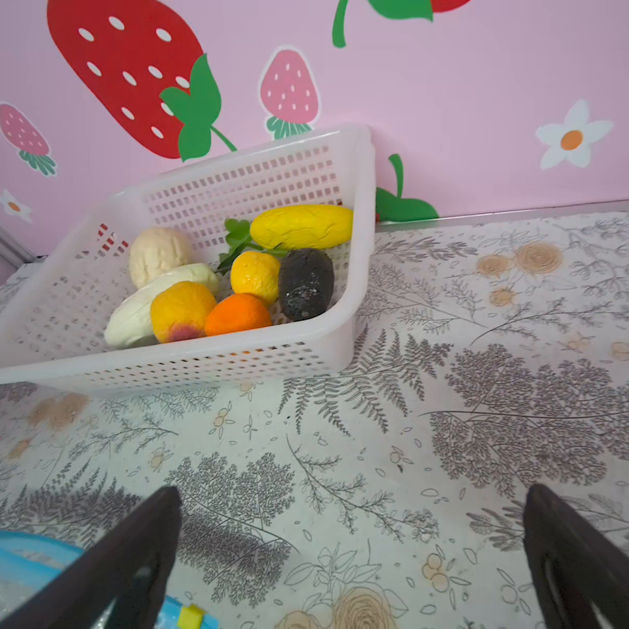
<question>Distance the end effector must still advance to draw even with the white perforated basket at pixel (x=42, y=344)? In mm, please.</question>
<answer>Approximately 220 mm</answer>
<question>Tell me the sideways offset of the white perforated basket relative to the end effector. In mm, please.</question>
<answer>Left: 287 mm</answer>
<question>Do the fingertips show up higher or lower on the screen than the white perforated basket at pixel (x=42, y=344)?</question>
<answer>Lower</answer>
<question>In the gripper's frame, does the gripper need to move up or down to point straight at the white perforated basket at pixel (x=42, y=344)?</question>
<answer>Down</answer>
